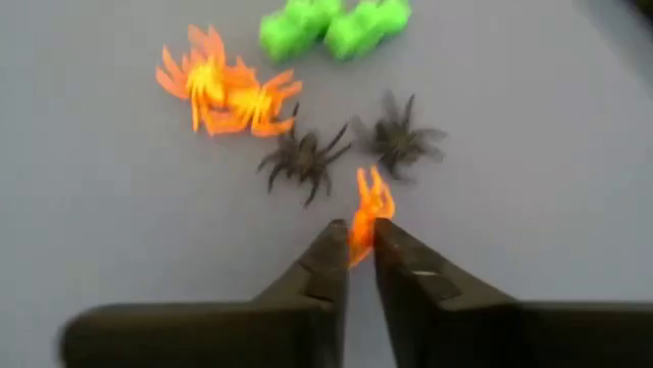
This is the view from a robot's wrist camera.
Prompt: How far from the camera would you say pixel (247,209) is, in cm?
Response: 11.9 centimeters

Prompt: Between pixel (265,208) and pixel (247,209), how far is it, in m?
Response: 0.007 meters

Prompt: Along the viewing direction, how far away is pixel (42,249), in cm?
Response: 10.8 centimeters

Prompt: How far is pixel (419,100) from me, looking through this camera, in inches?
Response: 5.4 inches

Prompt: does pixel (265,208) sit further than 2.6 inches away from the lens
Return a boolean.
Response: true

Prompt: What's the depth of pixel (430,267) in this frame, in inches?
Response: 2.8 inches

